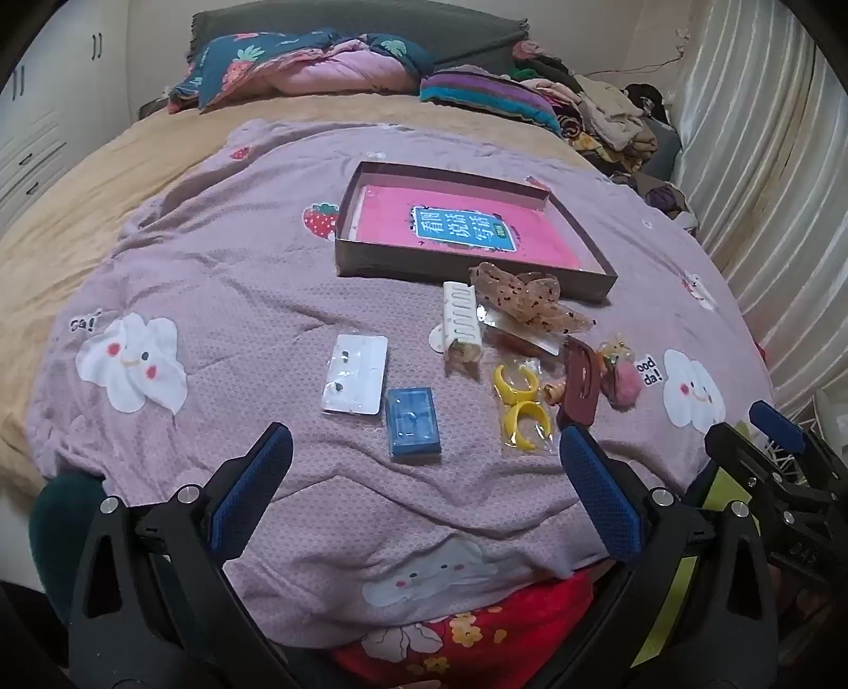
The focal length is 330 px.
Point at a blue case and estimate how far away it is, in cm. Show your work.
Location: (412, 421)
Edge pixels: (387, 423), (436, 419)
Size in pixels = √((436 - 387)² + (423 - 419)²) = 49 px
Real size ≈ 3.0 cm
Distance from the camera = focal length · real size / size in pixels = 330 · 3.0 / 49 = 20.2 cm
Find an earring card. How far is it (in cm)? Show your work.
Location: (354, 381)
Edge pixels: (328, 370), (384, 378)
Size in pixels = √((384 - 328)² + (378 - 370)²) = 57 px
Real size ≈ 4.1 cm
Distance from the camera = focal length · real size / size in pixels = 330 · 4.1 / 57 = 23.7 cm
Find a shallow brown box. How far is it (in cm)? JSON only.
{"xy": [366, 263], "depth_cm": 28.5}
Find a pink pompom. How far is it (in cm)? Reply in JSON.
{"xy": [623, 384], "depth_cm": 24.6}
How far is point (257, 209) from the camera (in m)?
0.343
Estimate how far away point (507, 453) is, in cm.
21.3
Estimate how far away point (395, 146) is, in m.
0.547
